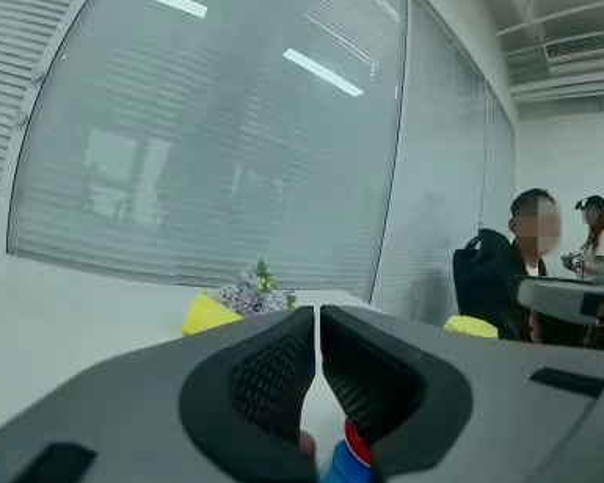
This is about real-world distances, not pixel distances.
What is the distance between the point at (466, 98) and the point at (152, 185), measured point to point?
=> The 3D distance between the point at (466, 98) and the point at (152, 185) comes to 70.6 in.
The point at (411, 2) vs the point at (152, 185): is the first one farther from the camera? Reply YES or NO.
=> YES
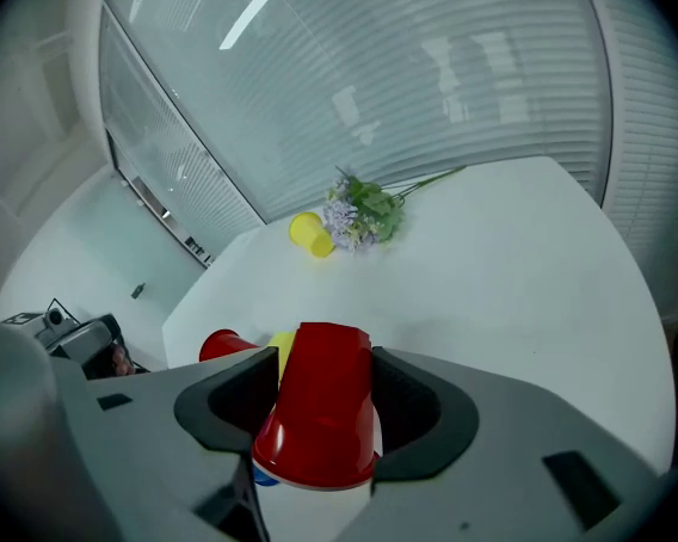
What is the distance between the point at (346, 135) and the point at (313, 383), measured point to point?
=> The 3D distance between the point at (346, 135) and the point at (313, 383) comes to 18.0 in.
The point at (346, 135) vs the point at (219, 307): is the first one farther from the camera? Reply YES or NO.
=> NO
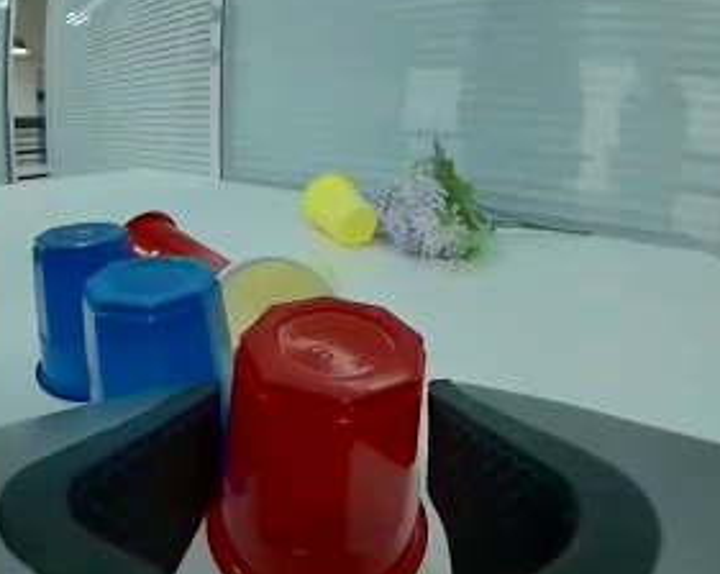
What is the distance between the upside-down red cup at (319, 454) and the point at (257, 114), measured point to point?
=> The 3D distance between the upside-down red cup at (319, 454) and the point at (257, 114) comes to 30.1 in.
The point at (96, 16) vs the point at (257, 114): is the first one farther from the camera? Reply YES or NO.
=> YES
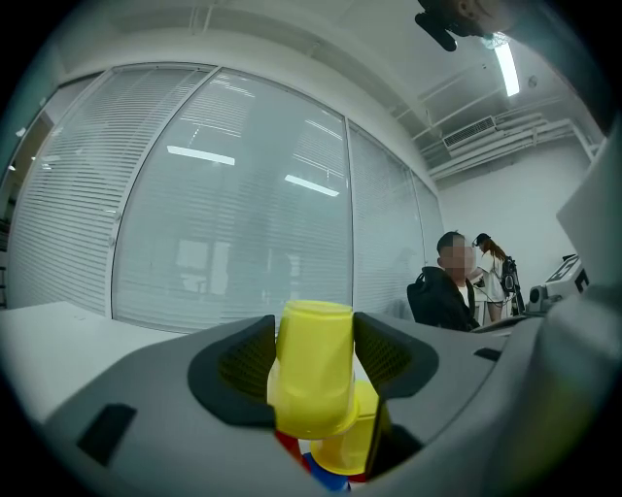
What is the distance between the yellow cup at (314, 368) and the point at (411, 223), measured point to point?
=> The 3D distance between the yellow cup at (314, 368) and the point at (411, 223) comes to 63.6 in.
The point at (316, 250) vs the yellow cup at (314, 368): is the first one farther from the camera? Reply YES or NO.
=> YES
